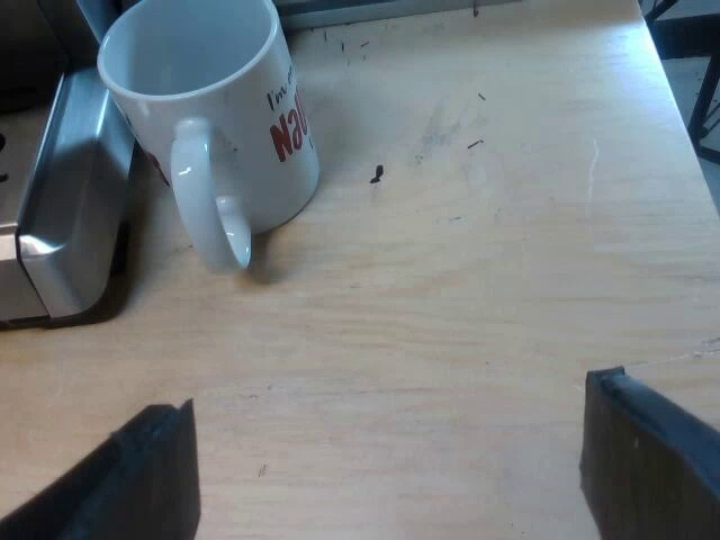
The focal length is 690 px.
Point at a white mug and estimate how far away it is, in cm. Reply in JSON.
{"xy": [213, 113], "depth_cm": 28.6}
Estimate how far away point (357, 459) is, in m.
0.284
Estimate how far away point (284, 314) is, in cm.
32.8
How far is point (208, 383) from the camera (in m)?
0.313
